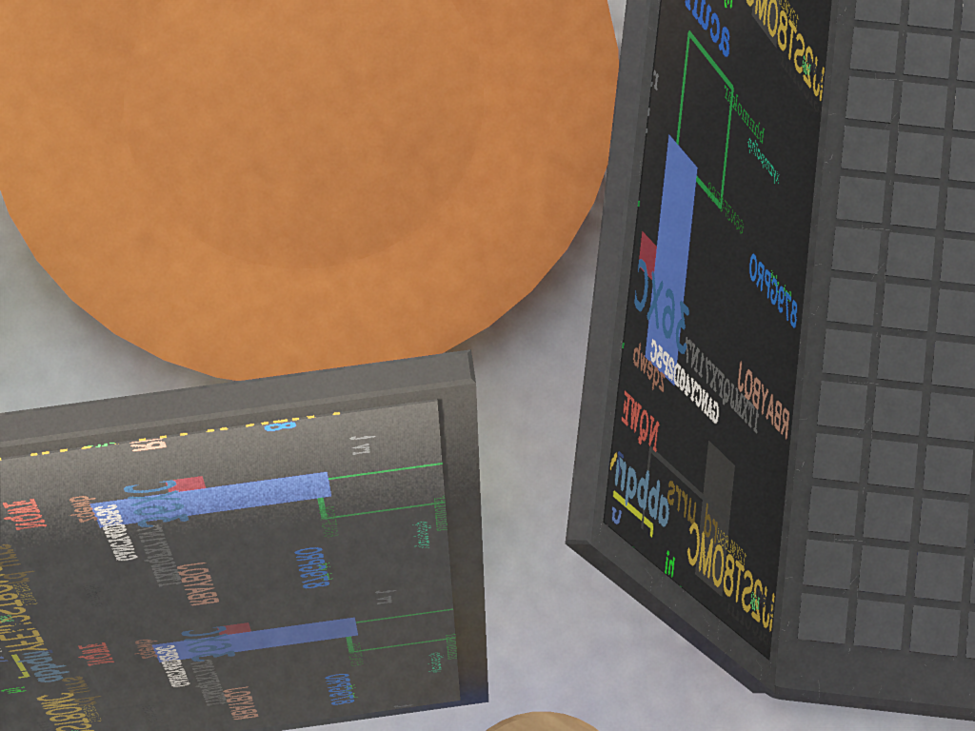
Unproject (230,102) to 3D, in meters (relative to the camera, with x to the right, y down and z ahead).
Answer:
(-0.092, -0.094, 1.279)

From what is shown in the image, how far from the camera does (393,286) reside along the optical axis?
1.252 m

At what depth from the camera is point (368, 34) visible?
1286mm

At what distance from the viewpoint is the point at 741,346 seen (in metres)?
1.173

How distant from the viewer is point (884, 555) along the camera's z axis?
1.218m

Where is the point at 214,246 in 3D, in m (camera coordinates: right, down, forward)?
(-0.096, -0.042, 1.263)

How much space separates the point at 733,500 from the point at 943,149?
17.5 cm

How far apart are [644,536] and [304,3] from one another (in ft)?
0.974

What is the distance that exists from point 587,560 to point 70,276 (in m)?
0.267

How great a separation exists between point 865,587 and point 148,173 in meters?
0.293

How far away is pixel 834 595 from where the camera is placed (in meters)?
1.215

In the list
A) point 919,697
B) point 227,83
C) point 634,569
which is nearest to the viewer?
point 634,569

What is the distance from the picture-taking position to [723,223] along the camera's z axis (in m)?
1.157

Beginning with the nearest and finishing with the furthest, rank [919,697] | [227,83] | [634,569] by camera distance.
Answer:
[634,569] → [919,697] → [227,83]

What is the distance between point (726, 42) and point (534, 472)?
0.174m

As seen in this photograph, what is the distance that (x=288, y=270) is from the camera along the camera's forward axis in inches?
49.59

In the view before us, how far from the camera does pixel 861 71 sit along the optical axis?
4.173 ft

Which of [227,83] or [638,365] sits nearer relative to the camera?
[638,365]

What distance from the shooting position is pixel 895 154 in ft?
4.142

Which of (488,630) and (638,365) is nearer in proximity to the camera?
(638,365)

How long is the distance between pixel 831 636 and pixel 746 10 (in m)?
0.213

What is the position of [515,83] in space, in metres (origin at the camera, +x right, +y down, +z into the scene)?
(0.010, -0.101, 1.276)
